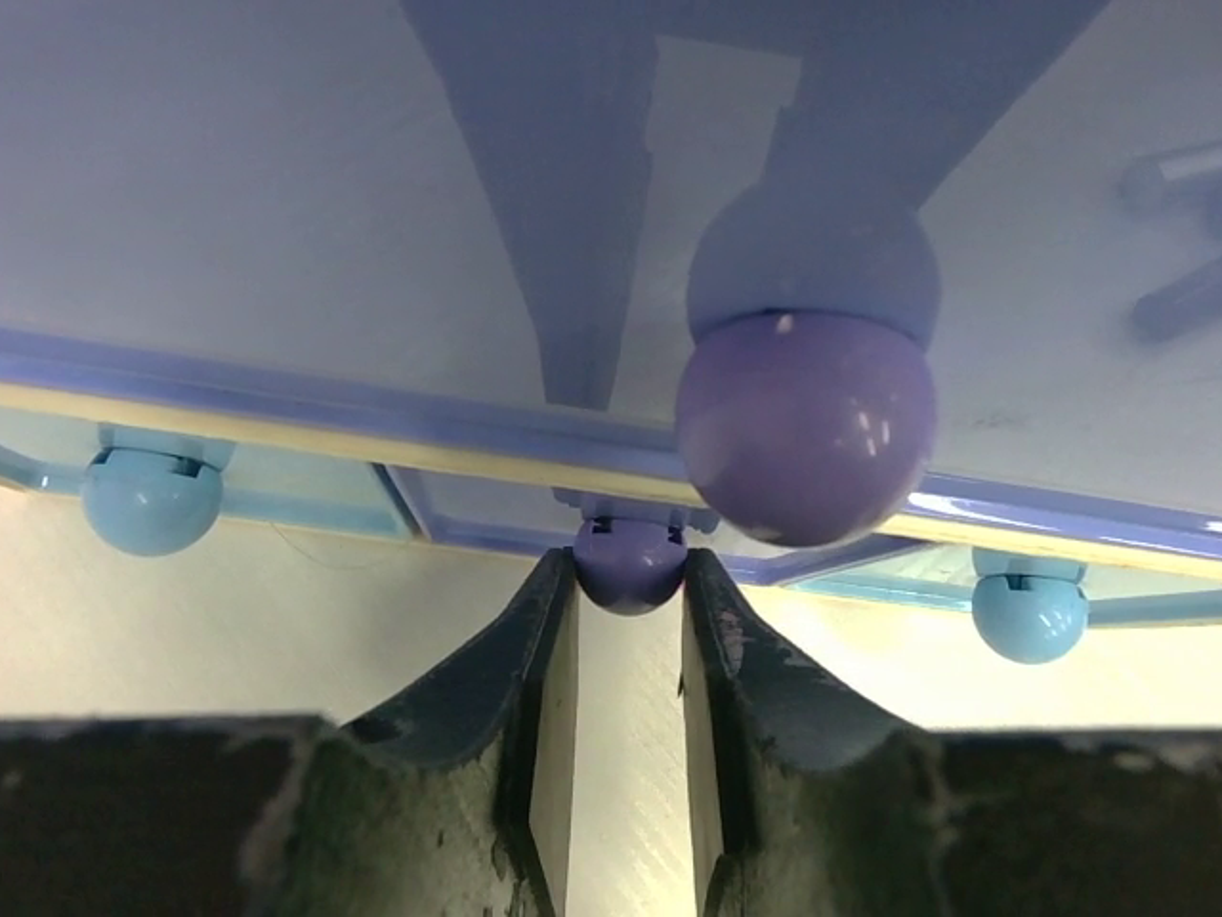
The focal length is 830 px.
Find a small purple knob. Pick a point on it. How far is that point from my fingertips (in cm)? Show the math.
Where the fingertips would meet: pixel (632, 564), depth ≈ 14.9 cm
Small purple knob: pixel (629, 560), depth ≈ 12.7 cm
Ahead = object depth - fingertip depth = 12.7 - 14.9 = -2.2 cm
Right of the fingertips ≈ 0.0 cm
Down from the fingertips ≈ -0.3 cm
Distance = sqrt(ahead^2 + right^2 + down^2) = sqrt((-2.2)^2 + 0.0^2 + (-0.3)^2) = 2.2 cm
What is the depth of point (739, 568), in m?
0.16
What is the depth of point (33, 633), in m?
0.15
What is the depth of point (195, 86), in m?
0.06
